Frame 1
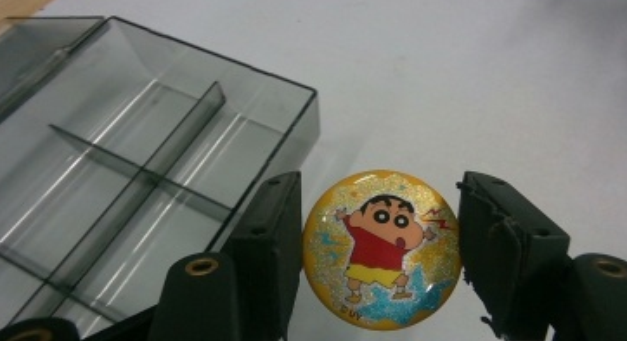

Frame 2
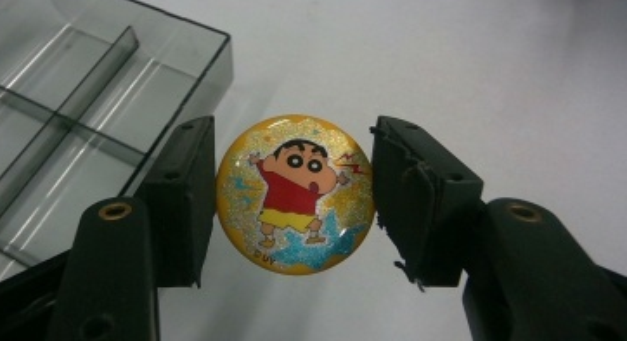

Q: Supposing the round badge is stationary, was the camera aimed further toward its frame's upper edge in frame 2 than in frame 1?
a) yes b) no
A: b) no
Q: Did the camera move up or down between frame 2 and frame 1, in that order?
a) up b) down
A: a) up
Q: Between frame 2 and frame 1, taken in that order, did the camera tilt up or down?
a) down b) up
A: b) up
